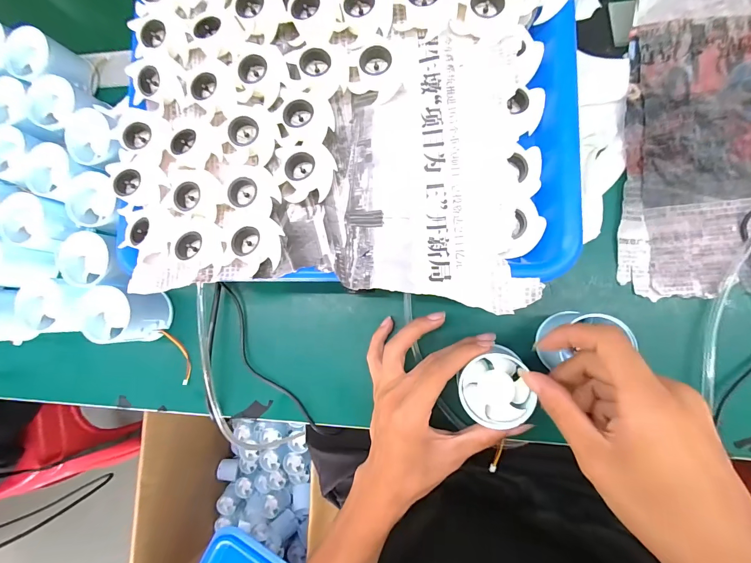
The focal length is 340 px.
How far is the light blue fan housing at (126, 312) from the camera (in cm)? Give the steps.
Endpoints: (80, 314), (172, 314)
Actual span: about 8.8 cm
Span in the image = 172 - 80 = 92 px
Depth = focal length * actual span / span in the image = 340 * 8.8 / 92 = 32.5 cm
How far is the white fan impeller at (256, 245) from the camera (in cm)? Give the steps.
Endpoints: (244, 211), (244, 279)
Actual span: about 4.8 cm
Span in the image = 279 - 211 = 68 px
Depth = focal length * actual span / span in the image = 340 * 4.8 / 68 = 24.0 cm
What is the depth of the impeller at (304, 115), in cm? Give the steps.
Endpoints: (276, 118), (334, 118)
Actual span: about 4.1 cm
Span in the image = 334 - 276 = 58 px
Depth = focal length * actual span / span in the image = 340 * 4.1 / 58 = 24.0 cm
